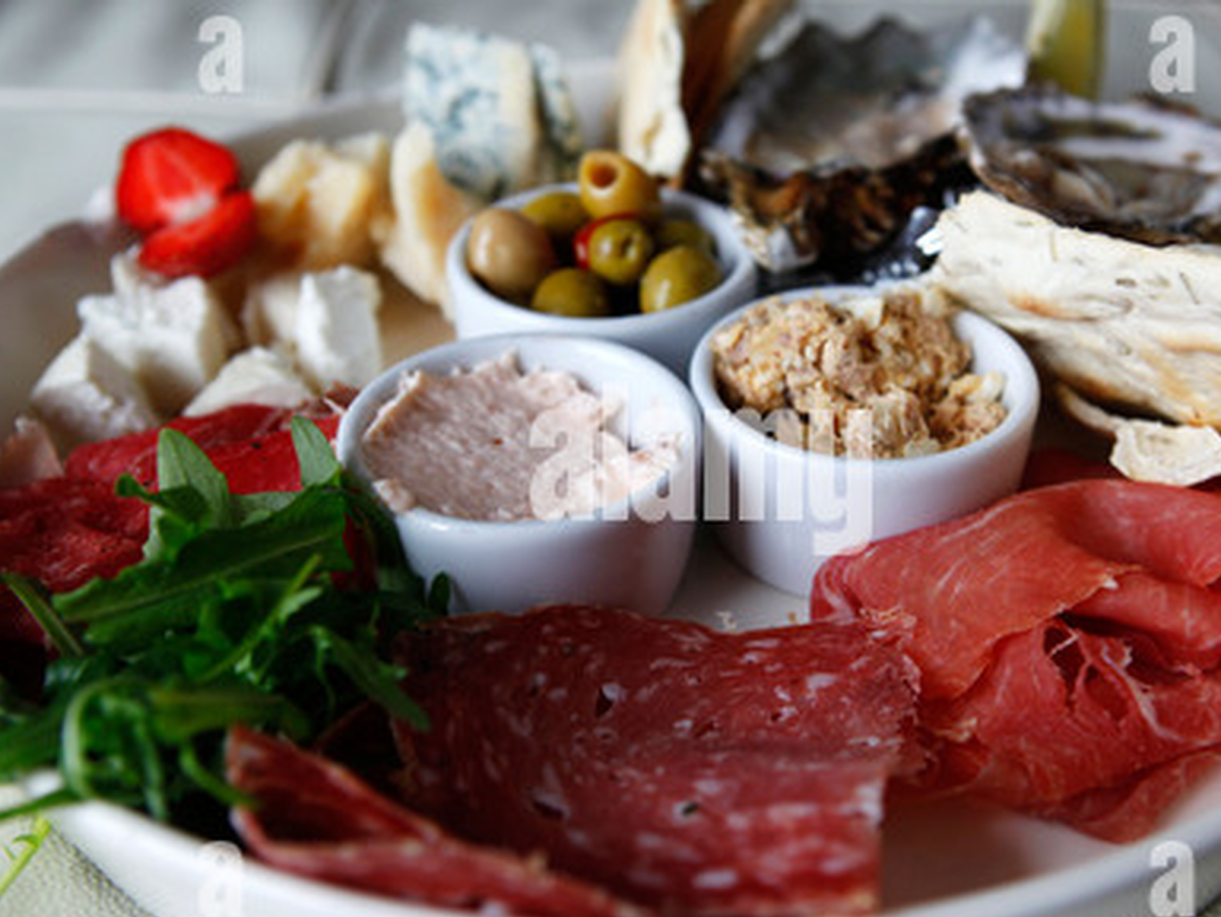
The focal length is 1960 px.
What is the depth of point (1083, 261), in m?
0.390
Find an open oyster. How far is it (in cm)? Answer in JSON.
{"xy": [851, 134], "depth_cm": 51.0}
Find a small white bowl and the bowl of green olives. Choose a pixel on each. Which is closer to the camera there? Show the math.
Small white bowl: at (562, 544), depth ≈ 37.9 cm
Bowl of green olives: at (600, 264), depth ≈ 44.5 cm
Compare the depths: 37.9 < 44.5
Closer to the camera: small white bowl
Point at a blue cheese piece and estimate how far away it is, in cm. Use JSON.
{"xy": [489, 109], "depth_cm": 48.9}
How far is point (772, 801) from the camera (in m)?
0.329
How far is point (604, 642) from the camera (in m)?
0.366
